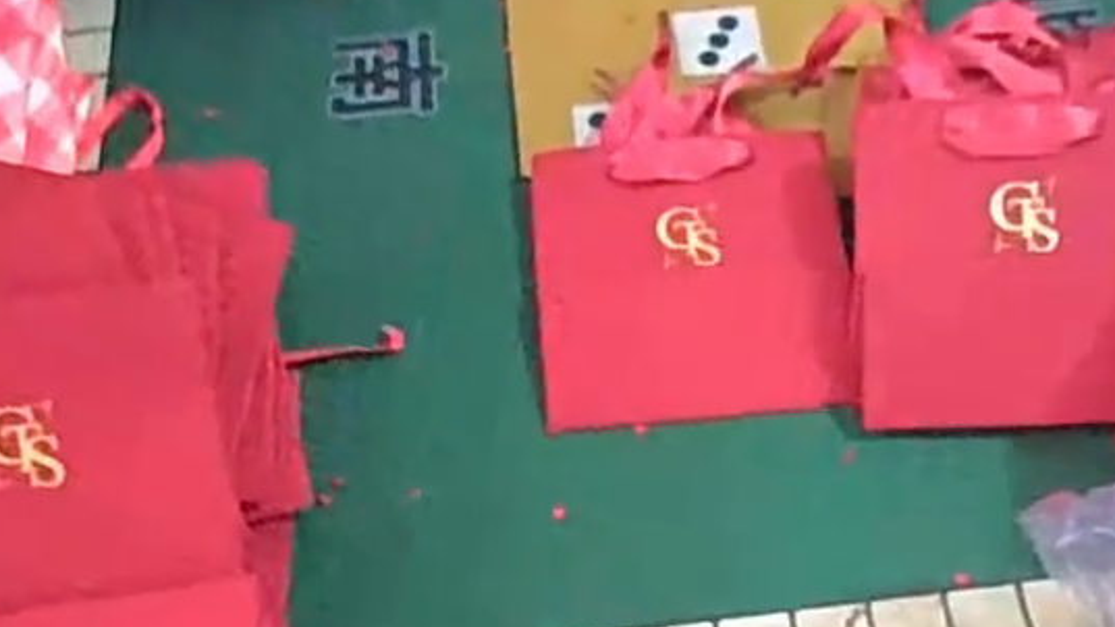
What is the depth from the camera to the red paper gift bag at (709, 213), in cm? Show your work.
Edge pixels: (660, 42), (660, 426)
Actual size across the line of sight ≈ 17.6 cm
Apparent size = 426 − 42 = 384 px
Focal length ≈ 1260 px
Distance from the camera = focal length × actual size ÷ apparent size = 1260 × 17.6 ÷ 384 = 57.8 cm
